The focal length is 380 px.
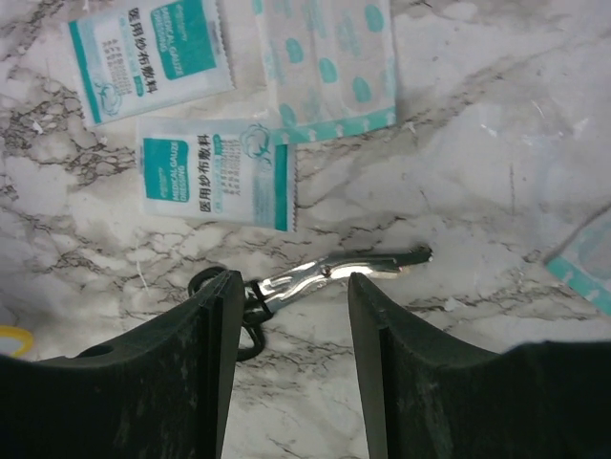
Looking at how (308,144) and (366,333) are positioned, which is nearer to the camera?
(366,333)

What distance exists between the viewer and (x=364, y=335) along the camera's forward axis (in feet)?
0.346

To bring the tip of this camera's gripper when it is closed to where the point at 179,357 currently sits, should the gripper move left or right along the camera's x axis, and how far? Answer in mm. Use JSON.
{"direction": "left", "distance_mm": 21}

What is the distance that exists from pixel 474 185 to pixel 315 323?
0.113m

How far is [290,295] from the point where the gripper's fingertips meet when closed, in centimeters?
6.8

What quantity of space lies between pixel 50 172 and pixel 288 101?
0.587ft

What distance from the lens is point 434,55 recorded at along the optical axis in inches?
6.50

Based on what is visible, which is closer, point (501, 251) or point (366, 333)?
point (366, 333)

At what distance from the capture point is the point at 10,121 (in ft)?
0.826

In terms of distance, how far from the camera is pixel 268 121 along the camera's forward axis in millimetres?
196

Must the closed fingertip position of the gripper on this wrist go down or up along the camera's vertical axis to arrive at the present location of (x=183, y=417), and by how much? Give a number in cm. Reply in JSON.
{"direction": "down", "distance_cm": 2.1}

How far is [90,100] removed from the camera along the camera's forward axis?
8.90 inches

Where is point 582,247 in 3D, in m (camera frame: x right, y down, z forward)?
(0.123, 0.007, 0.165)

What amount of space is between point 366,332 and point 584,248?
5.00 inches

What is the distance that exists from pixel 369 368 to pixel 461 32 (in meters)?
0.146

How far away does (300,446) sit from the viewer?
243mm

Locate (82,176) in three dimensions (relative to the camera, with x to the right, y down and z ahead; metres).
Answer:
(-0.148, -0.037, 0.243)

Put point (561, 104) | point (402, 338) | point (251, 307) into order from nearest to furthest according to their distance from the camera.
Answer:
1. point (402, 338)
2. point (561, 104)
3. point (251, 307)

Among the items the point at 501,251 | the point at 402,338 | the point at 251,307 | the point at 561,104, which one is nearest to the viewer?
the point at 402,338

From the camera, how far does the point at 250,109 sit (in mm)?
197

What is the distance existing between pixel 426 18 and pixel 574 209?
0.106 metres

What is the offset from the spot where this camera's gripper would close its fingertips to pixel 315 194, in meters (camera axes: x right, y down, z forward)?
(0.010, -0.039, 0.049)

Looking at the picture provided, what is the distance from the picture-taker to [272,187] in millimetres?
204

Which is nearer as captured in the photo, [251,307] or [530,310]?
[530,310]

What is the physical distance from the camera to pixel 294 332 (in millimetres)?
223

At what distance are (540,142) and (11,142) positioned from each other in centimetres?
32.1

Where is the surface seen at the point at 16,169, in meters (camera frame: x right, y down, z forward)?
(-0.206, -0.044, 0.261)
